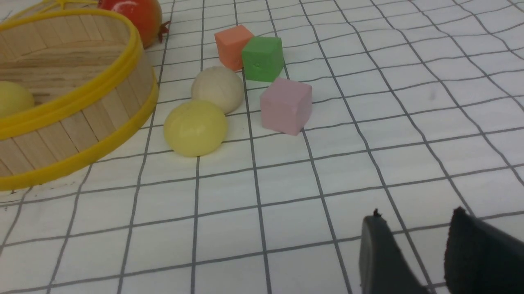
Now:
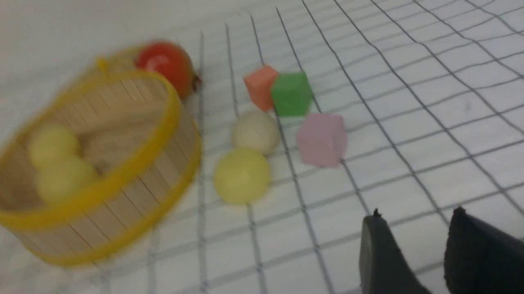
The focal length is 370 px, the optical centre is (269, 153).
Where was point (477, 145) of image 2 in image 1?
[434, 133]
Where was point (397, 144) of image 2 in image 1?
[358, 121]
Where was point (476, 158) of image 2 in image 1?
[431, 145]
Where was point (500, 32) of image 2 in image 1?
[474, 30]
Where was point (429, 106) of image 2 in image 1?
[395, 90]
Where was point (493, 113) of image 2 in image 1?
[454, 105]
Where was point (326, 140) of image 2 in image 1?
[288, 104]
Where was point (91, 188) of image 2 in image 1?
[26, 112]
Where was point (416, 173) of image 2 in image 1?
[372, 150]
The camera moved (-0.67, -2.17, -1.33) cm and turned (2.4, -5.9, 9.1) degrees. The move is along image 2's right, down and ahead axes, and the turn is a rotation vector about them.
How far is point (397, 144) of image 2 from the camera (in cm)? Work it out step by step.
Same point in image 1: (358, 121)
Lens distortion: small
Without the rotation = (358, 121) rotated by (-2.4, 5.9, -9.1) degrees = (394, 119)
Parallax in y = 119 − 144 = -25 px
Pixels from centre = 119 − 153 = -34 px
Depth = (focal length × move down − pixels from centre × move ahead) ÷ parallax = (370 × (-2.17) − (-34) × (-1.33)) ÷ (-25) = (-802.9 − 45.22) ÷ (-25) = -848.12 ÷ (-25) = 33.9 cm
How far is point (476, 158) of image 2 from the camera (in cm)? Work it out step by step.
Same point in image 1: (431, 145)
Lens distortion: small
Without the rotation = (431, 145) rotated by (-2.4, 5.9, -9.1) degrees = (476, 130)
Parallax in y = 130 − 158 = -28 px
Pixels from centre = 130 − 153 = -23 px
Depth = (focal length × move down − pixels from centre × move ahead) ÷ parallax = (370 × (-2.17) − (-23) × (-1.33)) ÷ (-28) = (-802.9 − 30.59) ÷ (-28) = -833.49 ÷ (-28) = 29.8 cm
